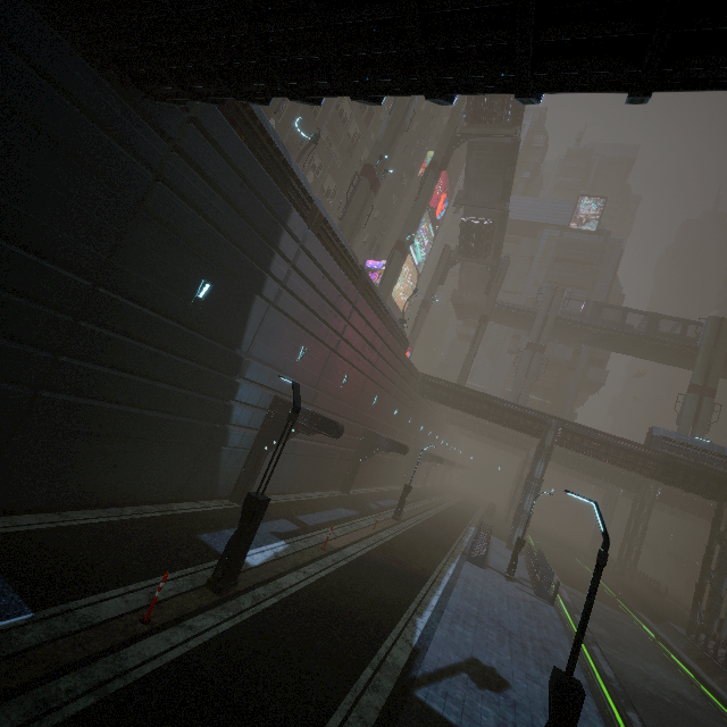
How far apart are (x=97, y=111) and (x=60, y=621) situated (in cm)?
1027

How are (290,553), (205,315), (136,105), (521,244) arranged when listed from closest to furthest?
1. (136,105)
2. (205,315)
3. (290,553)
4. (521,244)

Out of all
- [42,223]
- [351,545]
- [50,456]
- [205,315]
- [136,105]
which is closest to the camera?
[42,223]

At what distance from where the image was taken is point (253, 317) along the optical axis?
14.2m

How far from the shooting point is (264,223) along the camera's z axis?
13.0 metres

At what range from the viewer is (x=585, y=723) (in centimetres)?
1018

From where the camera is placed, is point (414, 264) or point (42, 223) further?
point (414, 264)

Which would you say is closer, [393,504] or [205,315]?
[205,315]

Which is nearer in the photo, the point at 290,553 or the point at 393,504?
the point at 290,553

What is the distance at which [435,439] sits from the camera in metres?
54.8

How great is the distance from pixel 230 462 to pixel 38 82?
12919 mm

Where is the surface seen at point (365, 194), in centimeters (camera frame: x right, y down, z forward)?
(12, -1211, 2609)

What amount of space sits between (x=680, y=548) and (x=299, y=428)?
77215 millimetres

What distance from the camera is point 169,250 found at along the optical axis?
1052 cm

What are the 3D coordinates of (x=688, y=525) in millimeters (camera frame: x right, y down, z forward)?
(54502, 27108, 60875)

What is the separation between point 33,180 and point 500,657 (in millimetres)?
18118

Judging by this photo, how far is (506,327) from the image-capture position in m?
64.0

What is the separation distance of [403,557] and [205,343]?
542 inches

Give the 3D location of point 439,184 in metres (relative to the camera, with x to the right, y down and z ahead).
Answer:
(10.93, -25.89, 52.59)

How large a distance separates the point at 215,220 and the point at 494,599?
19.9 m

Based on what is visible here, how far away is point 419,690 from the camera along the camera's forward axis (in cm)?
870

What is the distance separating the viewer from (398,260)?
3428 centimetres

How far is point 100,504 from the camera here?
11.1 metres
